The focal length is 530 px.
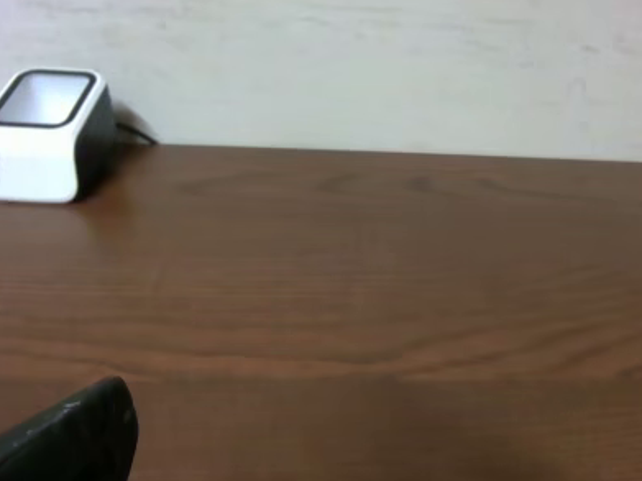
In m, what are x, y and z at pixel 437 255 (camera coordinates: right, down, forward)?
(0.097, 0.012, 0.434)

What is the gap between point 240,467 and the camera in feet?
0.901

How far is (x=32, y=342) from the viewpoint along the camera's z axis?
0.357 meters

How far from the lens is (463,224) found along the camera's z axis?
1.561 feet

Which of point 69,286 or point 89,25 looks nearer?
point 69,286

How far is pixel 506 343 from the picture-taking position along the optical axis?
1.121 ft

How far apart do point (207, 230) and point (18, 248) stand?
140mm

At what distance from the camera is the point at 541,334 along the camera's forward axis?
1.143 feet

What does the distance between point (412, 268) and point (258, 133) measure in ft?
0.915

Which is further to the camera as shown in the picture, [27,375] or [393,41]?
[393,41]

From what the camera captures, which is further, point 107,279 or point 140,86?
point 140,86

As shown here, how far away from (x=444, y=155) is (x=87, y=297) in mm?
396

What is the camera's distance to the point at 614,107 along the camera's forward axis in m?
0.566

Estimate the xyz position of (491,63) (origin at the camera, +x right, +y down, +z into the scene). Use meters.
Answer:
(0.184, -0.192, 0.551)

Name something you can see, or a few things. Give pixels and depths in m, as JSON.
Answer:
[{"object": "pale wall", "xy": [403, 36], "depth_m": 0.545}, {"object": "scanner", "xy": [36, 133], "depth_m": 0.481}]

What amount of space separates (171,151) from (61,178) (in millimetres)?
139

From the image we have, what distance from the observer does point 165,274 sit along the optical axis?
0.415m

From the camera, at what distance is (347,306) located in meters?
0.380
